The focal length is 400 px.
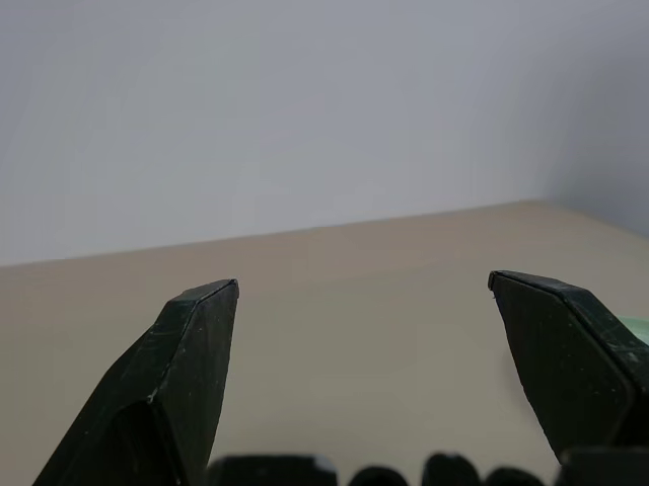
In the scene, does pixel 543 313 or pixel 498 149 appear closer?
pixel 543 313

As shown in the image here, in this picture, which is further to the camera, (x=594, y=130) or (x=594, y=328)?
(x=594, y=130)

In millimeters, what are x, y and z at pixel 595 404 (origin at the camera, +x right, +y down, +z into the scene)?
(45, 26, 66)

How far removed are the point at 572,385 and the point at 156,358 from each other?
0.073m

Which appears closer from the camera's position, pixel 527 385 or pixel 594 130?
pixel 527 385

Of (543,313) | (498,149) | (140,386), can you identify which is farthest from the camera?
(498,149)

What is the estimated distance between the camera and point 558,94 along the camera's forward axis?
82.5 cm

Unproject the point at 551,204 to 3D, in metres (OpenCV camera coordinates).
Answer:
(0.523, -0.097, 0.917)

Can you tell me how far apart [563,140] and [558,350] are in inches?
37.66

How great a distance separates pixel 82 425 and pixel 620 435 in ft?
0.266

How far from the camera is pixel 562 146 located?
87.0cm

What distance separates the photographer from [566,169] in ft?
2.939

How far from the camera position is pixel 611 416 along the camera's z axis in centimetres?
6.2

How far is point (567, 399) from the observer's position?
0.073 metres

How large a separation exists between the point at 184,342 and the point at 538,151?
0.959m

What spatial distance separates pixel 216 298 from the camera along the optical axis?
89 millimetres

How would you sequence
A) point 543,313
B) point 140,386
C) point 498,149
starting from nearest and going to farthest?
point 140,386, point 543,313, point 498,149

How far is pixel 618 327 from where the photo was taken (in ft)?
0.224

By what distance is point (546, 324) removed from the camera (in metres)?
0.080

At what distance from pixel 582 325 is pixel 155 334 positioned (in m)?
0.075

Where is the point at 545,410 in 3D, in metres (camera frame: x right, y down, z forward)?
(0.045, 0.034, 0.080)

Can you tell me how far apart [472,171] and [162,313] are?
853 mm

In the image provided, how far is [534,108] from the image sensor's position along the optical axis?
0.824 metres
